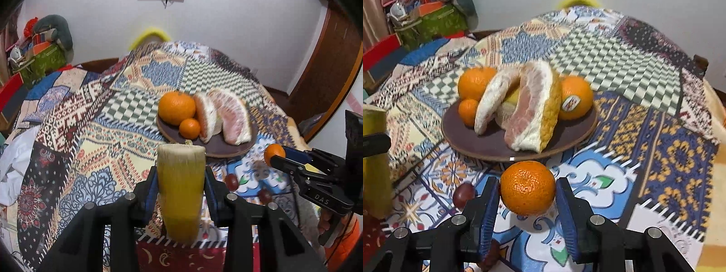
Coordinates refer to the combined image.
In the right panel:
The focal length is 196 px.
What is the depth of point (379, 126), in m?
0.145
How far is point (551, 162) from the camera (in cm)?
18.6
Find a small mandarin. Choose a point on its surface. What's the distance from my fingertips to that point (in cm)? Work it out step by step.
Where the fingertips would meet: at (527, 190), depth ≈ 12.9 cm
Small mandarin: at (528, 187), depth ≈ 10.9 cm
Ahead = object depth − fingertip depth = 10.9 − 12.9 = -2.0 cm
Right of the fingertips ≈ 0.1 cm
Down from the fingertips ≈ -0.7 cm
Distance = √(ahead² + right² + down²) = √((-2.0)² + 0.1² + (-0.7)²) = 2.1 cm
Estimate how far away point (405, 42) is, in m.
1.332
